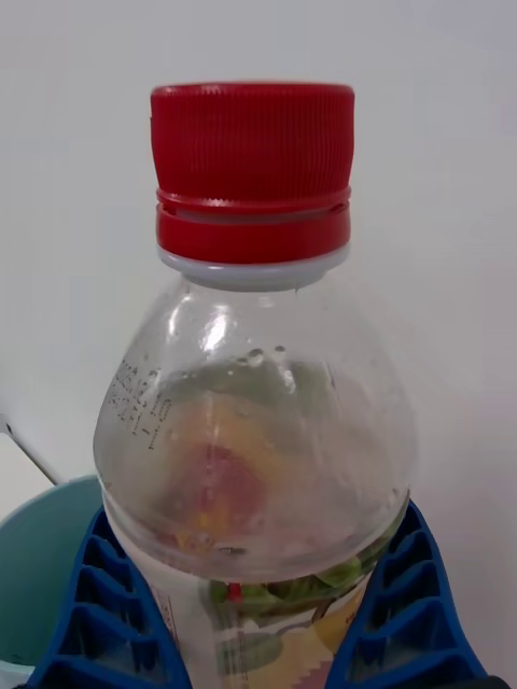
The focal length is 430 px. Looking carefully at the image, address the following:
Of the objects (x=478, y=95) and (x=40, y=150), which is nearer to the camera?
(x=478, y=95)

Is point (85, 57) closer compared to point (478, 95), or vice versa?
point (478, 95)

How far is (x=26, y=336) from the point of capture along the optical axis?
0.605 meters

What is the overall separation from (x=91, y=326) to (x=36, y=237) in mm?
133

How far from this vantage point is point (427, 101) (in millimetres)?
213

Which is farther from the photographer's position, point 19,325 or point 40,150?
point 19,325

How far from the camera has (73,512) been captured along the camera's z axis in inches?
14.34

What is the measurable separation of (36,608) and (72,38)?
1.518 feet

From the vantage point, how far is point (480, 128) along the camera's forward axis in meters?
0.203

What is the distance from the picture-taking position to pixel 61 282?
0.465 meters

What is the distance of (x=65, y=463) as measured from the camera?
65.2 cm

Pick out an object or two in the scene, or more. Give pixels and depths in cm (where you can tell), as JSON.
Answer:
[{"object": "PET bottle", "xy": [260, 431]}, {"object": "light blue bin", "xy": [44, 571], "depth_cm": 35.7}]

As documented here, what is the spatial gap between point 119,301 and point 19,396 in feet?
1.478

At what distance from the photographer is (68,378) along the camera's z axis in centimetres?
53.8

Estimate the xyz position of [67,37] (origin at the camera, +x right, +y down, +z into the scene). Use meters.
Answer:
(-0.147, -0.245, 0.330)

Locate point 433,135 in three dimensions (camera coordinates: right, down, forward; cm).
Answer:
(9.3, -11.0, 21.6)

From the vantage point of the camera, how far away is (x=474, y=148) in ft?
0.681

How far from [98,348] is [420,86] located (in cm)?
36.8
